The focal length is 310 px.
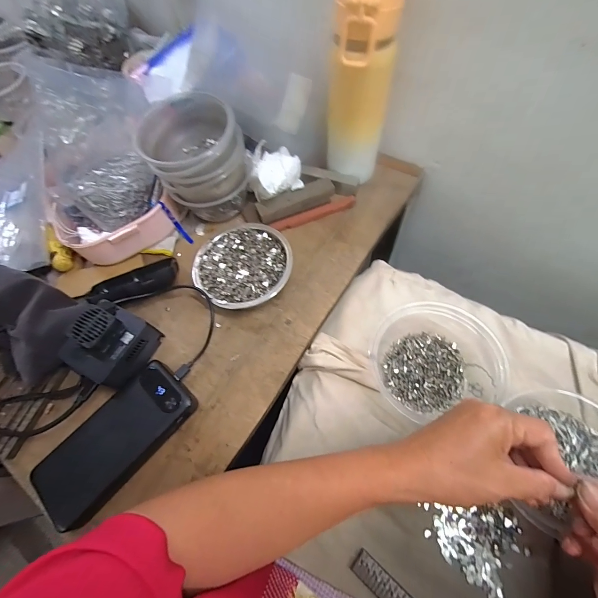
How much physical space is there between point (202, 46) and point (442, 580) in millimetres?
628

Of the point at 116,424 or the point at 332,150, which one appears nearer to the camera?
the point at 116,424

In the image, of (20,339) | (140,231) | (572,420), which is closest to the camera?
(572,420)

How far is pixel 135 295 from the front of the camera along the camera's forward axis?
0.383 metres

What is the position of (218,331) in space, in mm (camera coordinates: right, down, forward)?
(-99, 40, 379)

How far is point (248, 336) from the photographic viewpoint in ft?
1.213

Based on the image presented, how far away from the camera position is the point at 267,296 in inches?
14.03

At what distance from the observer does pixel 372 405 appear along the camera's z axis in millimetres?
354

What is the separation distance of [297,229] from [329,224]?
4.7cm

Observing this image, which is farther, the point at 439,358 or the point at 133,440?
the point at 439,358

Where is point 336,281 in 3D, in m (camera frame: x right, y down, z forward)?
(0.048, -0.023, 0.397)

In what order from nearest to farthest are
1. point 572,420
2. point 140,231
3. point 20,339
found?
point 572,420, point 20,339, point 140,231

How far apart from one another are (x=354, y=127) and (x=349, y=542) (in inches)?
17.91

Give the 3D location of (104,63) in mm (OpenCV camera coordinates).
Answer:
(-322, -391, 512)

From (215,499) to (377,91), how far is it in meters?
0.435

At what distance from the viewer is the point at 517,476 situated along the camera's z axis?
21.3 centimetres

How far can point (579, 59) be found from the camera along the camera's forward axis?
330mm

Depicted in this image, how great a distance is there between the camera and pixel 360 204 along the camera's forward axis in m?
0.450

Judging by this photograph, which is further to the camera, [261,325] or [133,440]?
[261,325]

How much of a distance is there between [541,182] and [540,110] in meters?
0.089

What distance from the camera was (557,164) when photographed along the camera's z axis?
0.391 metres

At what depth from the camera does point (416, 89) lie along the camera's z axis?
15.57 inches

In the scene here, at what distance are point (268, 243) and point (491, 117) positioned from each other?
0.327 metres
